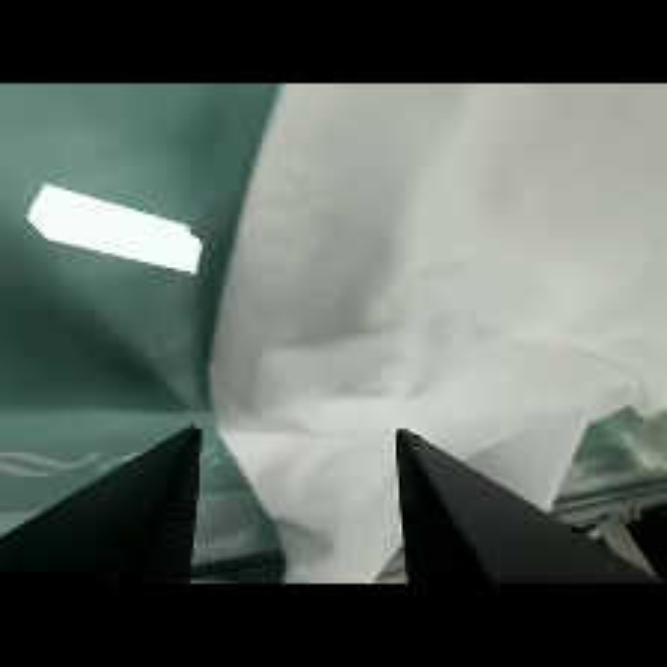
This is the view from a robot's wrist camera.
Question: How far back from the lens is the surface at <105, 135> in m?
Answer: Roughly 0.108m

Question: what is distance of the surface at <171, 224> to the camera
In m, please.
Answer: Roughly 0.128m

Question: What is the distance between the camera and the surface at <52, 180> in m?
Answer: Roughly 0.110m

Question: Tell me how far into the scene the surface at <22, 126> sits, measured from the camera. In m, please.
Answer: Roughly 0.102m

